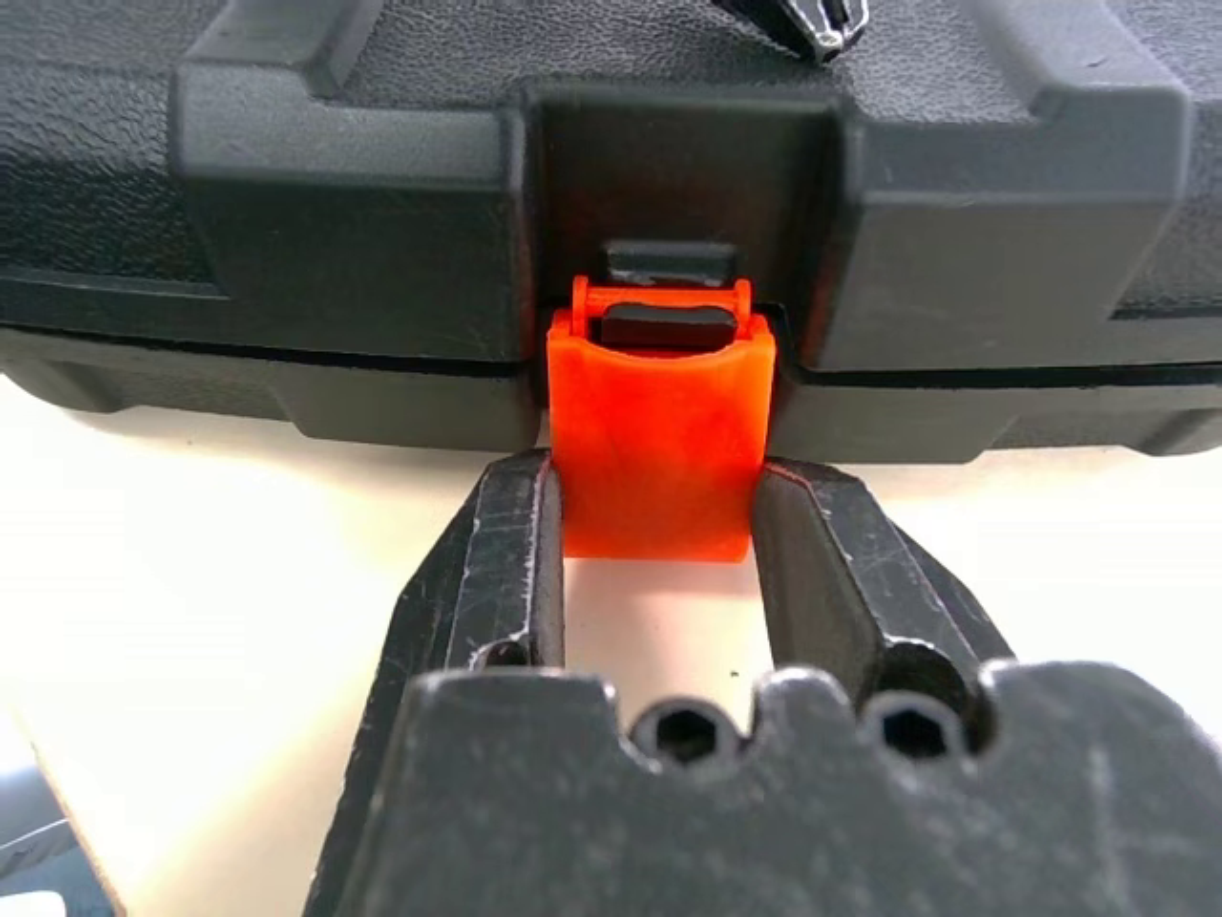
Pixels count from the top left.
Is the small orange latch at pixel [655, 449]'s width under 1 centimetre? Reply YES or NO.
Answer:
NO
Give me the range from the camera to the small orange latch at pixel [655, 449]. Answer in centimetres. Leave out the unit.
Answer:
9.8
